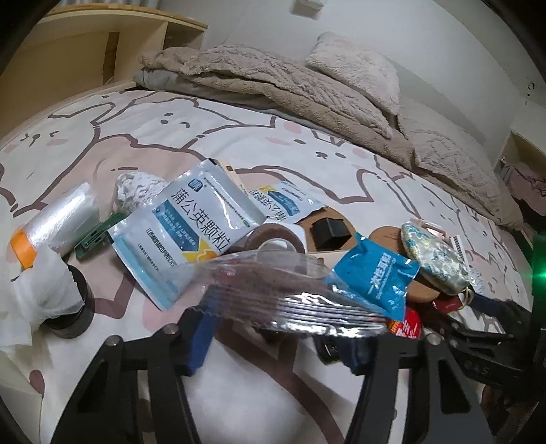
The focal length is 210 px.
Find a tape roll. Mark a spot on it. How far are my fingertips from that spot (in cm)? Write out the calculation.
Where the fingertips would meet: at (270, 288), depth ≈ 13.1 cm
Tape roll: at (270, 236), depth ≈ 13.7 cm
Forward = object depth - fingertip depth = 13.7 - 13.1 = 0.6 cm
Right of the fingertips ≈ 0.0 cm
Down from the fingertips ≈ -3.3 cm
Straight-line distance = √(forward² + right² + down²) = √(0.6² + 0.0² + (-3.3)²) = 3.4 cm
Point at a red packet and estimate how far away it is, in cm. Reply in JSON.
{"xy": [408, 329], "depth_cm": 12.2}
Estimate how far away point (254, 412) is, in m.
0.084
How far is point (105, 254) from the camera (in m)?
0.125
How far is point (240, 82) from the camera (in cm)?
45.3
